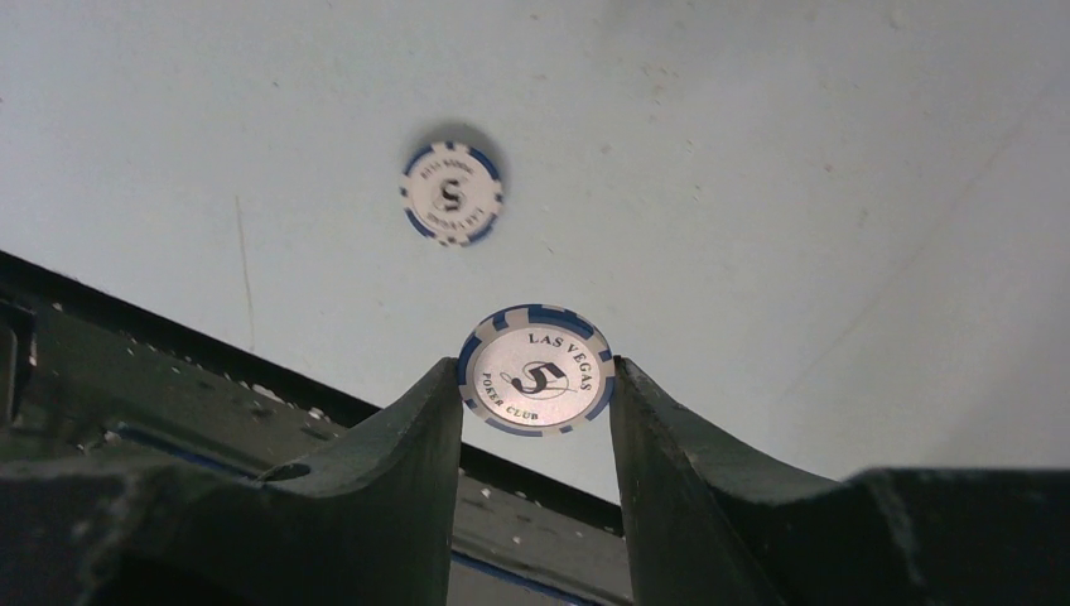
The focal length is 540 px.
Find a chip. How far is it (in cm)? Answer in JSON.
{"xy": [536, 371], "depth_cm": 13.4}
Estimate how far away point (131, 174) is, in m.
0.219
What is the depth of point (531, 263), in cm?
23.1
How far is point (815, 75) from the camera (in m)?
0.195
